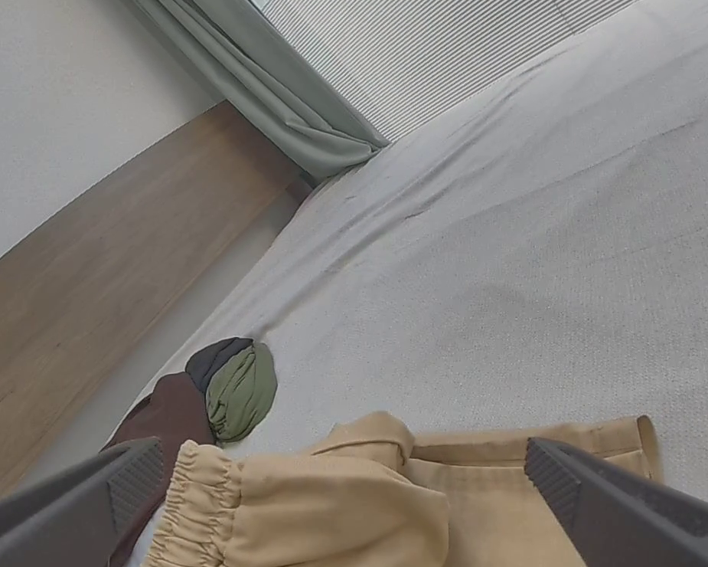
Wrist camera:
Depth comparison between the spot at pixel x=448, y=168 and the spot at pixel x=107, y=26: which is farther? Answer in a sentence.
Between the spot at pixel x=448, y=168 and the spot at pixel x=107, y=26, the object deeper in the scene is the spot at pixel x=107, y=26.
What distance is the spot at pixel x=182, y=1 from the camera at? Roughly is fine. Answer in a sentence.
In camera coordinates, the spot at pixel x=182, y=1 has a depth of 1039 mm.
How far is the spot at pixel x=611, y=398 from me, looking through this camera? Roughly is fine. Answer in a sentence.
The z-distance from the camera to the spot at pixel x=611, y=398 is 193 mm.
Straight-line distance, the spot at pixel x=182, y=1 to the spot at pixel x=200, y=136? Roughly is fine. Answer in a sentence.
The real-world distance between the spot at pixel x=182, y=1 and the spot at pixel x=200, y=136 is approximately 462 mm.
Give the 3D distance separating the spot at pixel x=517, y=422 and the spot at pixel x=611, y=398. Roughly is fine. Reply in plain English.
Straight-line distance, the spot at pixel x=517, y=422 to the spot at pixel x=611, y=398: 58 mm.
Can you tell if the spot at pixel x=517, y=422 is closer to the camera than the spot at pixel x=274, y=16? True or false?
True
